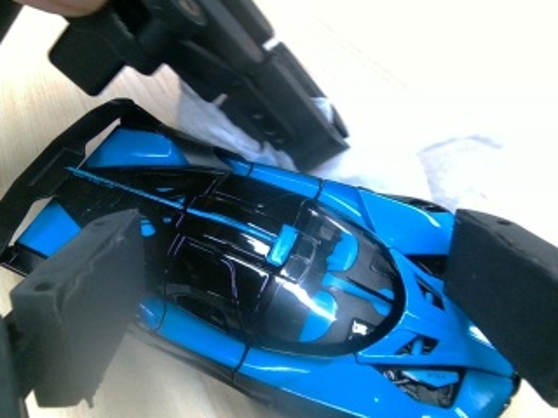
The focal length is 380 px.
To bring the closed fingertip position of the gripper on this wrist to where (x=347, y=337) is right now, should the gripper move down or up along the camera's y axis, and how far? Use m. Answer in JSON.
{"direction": "down", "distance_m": 0.024}

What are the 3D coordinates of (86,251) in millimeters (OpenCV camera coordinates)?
(-34, 8, 66)

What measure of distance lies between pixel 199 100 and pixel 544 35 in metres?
0.181

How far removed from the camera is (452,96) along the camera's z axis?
0.564ft

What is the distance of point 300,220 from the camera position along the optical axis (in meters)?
0.102

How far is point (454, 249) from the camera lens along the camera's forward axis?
8.9 cm

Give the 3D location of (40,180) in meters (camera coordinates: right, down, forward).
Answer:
(-0.076, -0.009, 0.117)

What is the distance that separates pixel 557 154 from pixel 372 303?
0.359ft

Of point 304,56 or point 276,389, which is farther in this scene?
point 304,56

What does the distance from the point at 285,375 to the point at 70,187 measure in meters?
0.087

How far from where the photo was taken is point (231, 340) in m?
0.092

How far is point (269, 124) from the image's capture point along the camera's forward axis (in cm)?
12.0

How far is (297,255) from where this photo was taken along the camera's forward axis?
0.095 m

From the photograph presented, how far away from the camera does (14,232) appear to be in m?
0.107

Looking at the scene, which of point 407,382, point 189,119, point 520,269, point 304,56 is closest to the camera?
point 520,269

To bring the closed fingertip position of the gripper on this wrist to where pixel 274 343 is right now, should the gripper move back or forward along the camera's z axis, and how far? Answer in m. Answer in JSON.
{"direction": "back", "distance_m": 0.022}

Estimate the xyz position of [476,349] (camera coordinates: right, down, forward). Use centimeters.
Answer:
(4.7, 3.4, 9.2)

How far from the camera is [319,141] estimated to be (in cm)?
12.2

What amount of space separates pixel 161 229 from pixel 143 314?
0.023 meters

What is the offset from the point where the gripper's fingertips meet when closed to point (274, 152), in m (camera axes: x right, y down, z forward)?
(-0.006, -0.025, 0.014)

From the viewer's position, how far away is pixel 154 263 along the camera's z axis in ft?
0.324

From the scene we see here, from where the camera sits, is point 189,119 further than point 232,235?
Yes

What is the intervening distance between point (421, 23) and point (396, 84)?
55 millimetres

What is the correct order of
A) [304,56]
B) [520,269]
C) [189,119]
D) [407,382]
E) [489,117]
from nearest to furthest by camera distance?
[520,269] < [407,382] < [189,119] < [489,117] < [304,56]

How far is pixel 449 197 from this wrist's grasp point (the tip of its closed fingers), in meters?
0.060

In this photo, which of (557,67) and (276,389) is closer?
(276,389)

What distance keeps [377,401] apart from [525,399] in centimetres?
4.9
